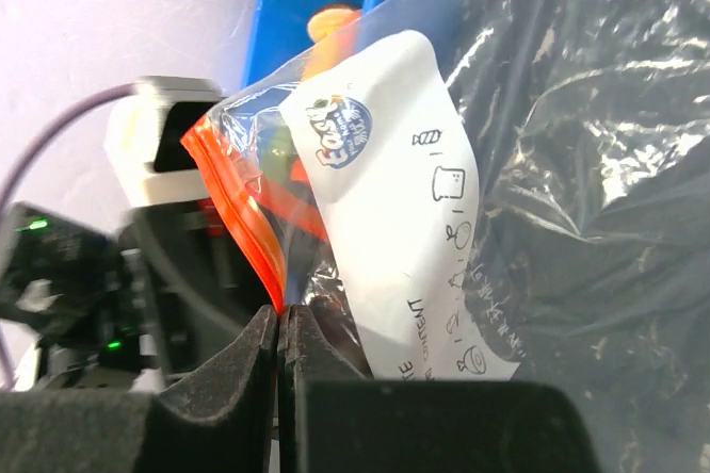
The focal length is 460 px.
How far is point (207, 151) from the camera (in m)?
0.157
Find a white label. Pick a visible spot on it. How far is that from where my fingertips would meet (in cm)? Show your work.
Where the fingertips would meet: pixel (280, 313), depth ≈ 14.9 cm
White label: pixel (373, 121), depth ≈ 15.5 cm
Forward = object depth - fingertip depth = 15.5 - 14.9 = 0.6 cm
Right of the fingertips ≈ 3.1 cm
Down from the fingertips ≈ -6.3 cm
Distance = √(forward² + right² + down²) = √(0.6² + 3.1² + (-6.3)²) = 7.0 cm
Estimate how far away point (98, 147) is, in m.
0.629
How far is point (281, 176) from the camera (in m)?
0.152
